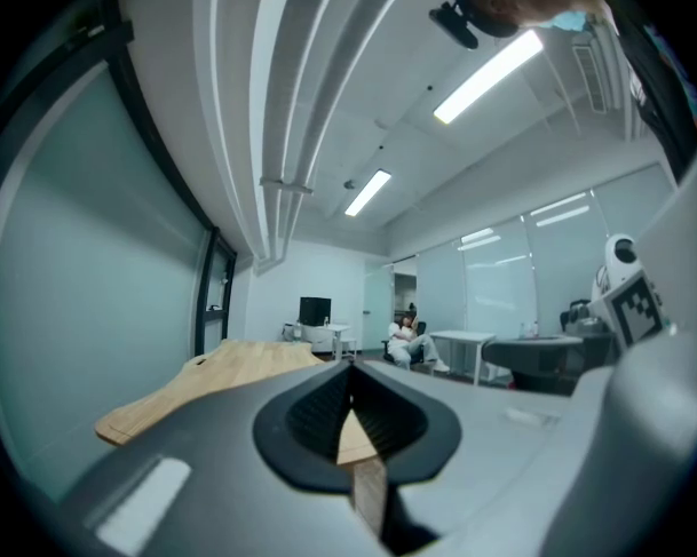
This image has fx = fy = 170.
> depth from camera for the surface at (353, 277)
Reply in plain English.
By my estimate, the surface at (353, 277) is 13.9 feet from the camera.
> depth from camera for the surface at (387, 249)
Reply in plain English.
By my estimate, the surface at (387, 249) is 15.8 feet from the camera.
> depth from camera for the surface at (490, 316)
Reply in plain English.
By my estimate, the surface at (490, 316) is 7.1 feet from the camera.
> depth from camera for the surface at (387, 287)
Reply in plain English.
By my estimate, the surface at (387, 287) is 15.0 feet from the camera.
> depth from camera for the surface at (469, 358)
Reply in plain English.
By my estimate, the surface at (469, 358) is 7.8 feet from the camera.
> depth from camera for the surface at (300, 264)
Reply in plain English.
By my estimate, the surface at (300, 264) is 12.4 feet from the camera.
> How far do you reckon the surface at (353, 277) is from the surface at (300, 264)? Reply in plain English.
Taking depth into account, the surface at (353, 277) and the surface at (300, 264) are 4.3 feet apart.
